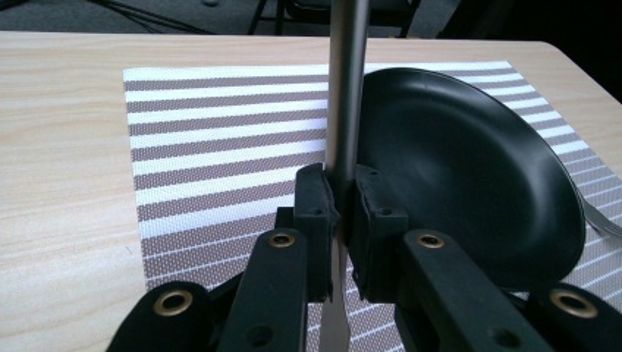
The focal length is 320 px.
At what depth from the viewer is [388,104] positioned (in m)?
0.285

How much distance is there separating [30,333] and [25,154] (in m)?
0.109

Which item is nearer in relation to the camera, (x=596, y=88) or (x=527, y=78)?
(x=527, y=78)

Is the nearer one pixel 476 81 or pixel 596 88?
pixel 476 81

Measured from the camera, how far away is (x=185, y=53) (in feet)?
0.924

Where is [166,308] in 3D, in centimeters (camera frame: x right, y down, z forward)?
(-2.6, 2.4, 5.7)

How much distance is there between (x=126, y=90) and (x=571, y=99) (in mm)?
505

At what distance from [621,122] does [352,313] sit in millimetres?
452

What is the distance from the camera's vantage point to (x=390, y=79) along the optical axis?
0.291 metres

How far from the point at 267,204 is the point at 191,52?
0.548ft

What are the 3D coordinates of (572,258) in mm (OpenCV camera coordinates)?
(182, 58, 218)

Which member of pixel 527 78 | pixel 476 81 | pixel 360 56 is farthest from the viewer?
pixel 527 78

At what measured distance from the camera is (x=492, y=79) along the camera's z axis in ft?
1.263

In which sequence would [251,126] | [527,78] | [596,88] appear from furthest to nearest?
1. [596,88]
2. [527,78]
3. [251,126]

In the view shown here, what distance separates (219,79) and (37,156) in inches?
5.46

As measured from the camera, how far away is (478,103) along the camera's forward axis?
1.001 feet

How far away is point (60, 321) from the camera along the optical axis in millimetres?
154

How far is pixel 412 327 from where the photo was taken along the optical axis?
2.75 inches

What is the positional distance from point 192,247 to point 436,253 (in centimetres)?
15.7

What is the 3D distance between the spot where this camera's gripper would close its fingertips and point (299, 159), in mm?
135

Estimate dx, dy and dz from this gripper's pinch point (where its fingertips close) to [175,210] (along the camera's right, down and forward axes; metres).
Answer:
(-0.095, 0.015, 0.086)

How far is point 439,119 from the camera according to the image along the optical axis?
295 mm

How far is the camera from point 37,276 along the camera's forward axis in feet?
0.531

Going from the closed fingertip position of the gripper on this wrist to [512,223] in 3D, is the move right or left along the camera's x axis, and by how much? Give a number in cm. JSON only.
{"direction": "right", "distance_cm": 14.8}

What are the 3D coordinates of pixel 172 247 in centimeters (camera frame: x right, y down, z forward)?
(-8.0, 4.2, 18.6)

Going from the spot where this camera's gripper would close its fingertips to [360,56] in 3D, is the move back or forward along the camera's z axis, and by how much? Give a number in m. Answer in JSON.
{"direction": "back", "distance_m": 0.033}

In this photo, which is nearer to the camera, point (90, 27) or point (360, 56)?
point (360, 56)
